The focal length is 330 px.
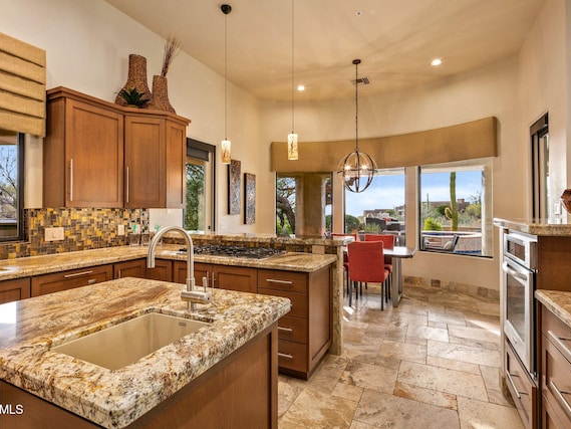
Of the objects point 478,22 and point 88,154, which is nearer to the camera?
point 88,154

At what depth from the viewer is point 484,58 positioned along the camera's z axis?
489cm

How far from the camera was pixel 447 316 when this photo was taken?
13.6ft

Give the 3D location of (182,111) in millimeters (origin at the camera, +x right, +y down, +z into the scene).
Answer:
(-1416, -1411, 4416)

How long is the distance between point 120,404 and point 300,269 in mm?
1902

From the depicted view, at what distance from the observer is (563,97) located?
3148 mm

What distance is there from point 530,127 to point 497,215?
1.33m

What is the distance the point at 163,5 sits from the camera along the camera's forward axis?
11.4 feet

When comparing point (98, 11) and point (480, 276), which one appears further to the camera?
point (480, 276)

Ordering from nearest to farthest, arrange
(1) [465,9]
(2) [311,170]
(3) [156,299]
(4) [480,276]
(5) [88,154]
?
(3) [156,299]
(5) [88,154]
(1) [465,9]
(4) [480,276]
(2) [311,170]

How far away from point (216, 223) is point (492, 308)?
4.08 meters

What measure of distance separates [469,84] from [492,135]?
943 mm

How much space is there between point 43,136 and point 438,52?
488cm

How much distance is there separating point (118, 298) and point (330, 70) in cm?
482

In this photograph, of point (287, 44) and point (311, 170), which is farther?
point (311, 170)

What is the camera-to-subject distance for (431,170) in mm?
5916

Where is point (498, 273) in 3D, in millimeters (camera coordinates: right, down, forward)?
(3143, 878, 4994)

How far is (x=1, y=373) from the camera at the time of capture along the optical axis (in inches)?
31.3

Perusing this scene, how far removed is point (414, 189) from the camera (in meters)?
5.96

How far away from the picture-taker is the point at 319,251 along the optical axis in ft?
10.1

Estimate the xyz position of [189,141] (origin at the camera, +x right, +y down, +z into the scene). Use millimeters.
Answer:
(-1375, -1041, 4602)

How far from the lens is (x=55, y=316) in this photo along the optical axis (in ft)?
3.79

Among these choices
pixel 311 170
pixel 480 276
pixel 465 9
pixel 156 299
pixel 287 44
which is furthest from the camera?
pixel 311 170
